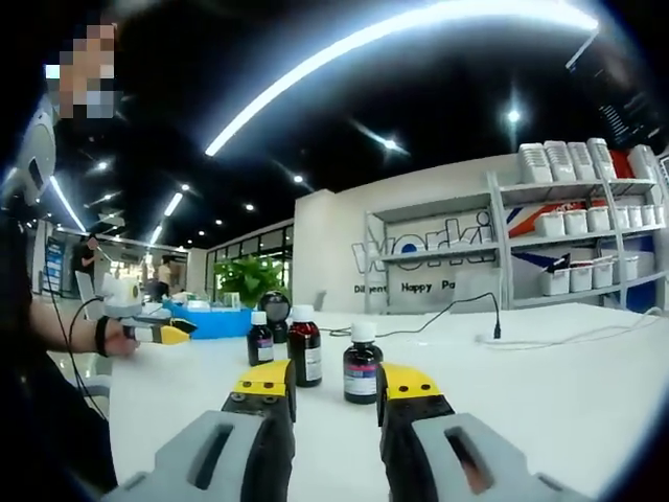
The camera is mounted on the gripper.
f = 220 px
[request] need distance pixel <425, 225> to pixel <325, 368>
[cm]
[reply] Approximately 269.8 centimetres.
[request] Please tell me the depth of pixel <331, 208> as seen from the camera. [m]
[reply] Maybe 3.691 metres.
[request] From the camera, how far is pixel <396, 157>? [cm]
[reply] About 287.8 centimetres from the camera.
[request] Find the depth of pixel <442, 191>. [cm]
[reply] 264.4 centimetres or so.
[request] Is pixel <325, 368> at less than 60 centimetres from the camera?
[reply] Yep
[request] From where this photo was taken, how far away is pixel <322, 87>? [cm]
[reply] It's about 172.3 centimetres away.
